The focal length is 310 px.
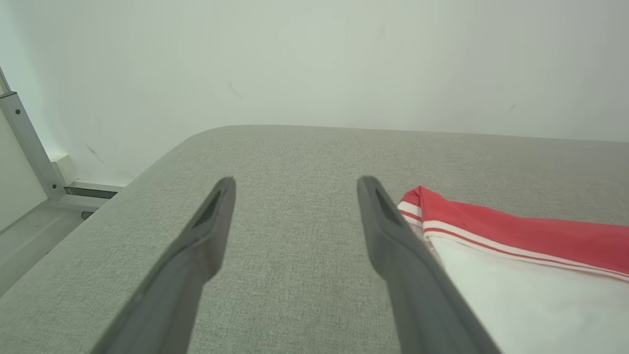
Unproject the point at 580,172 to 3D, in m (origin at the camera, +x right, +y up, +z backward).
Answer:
(0.313, 0.005, -0.368)

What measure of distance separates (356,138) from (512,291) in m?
0.293

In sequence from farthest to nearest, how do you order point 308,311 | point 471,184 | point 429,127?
1. point 429,127
2. point 471,184
3. point 308,311

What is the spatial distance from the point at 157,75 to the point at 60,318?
2.041 ft

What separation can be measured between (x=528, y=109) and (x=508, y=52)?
12.5cm

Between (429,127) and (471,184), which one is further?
(429,127)

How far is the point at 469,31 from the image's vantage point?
1.896ft

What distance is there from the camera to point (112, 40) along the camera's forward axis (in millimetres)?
668

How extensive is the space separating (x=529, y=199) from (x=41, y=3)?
1023 mm

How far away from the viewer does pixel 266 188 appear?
345 millimetres

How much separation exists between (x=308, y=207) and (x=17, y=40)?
36.91 inches

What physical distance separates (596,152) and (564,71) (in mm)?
243

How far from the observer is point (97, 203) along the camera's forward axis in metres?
0.798

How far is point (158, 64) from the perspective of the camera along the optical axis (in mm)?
682

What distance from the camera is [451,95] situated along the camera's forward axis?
0.639 meters

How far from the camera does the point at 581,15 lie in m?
0.540

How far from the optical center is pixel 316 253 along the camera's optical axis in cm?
26.0

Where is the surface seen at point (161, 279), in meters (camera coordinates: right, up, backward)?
(-0.035, -0.023, -0.066)

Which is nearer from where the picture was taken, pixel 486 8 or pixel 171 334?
pixel 171 334

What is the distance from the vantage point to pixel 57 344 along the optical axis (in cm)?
19.9

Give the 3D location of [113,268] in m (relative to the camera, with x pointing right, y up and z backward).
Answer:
(-0.181, -0.082, -0.257)

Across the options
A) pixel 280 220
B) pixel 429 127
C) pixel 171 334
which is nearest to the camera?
pixel 171 334
